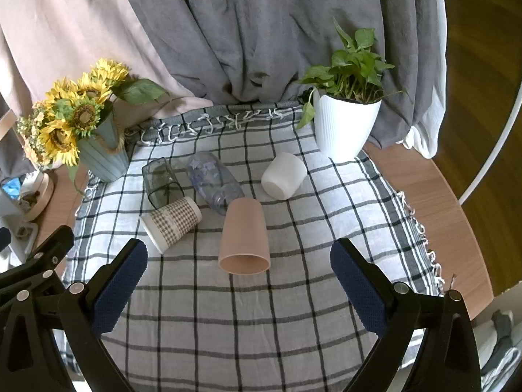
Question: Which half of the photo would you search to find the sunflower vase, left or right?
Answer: left

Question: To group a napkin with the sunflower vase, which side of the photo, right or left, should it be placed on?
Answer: left

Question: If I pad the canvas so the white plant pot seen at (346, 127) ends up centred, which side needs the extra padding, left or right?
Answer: right

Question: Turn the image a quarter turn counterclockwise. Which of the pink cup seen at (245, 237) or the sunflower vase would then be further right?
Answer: the pink cup

